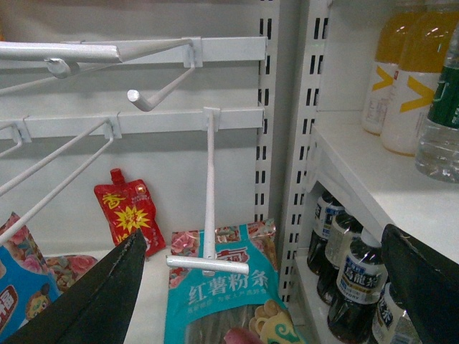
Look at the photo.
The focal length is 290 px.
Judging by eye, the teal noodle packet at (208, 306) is 16 inches from the camera.
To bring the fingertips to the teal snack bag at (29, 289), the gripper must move 9 inches left, 8 inches down and 6 inches forward.
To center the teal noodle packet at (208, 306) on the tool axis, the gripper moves 2 inches left and 12 inches down.
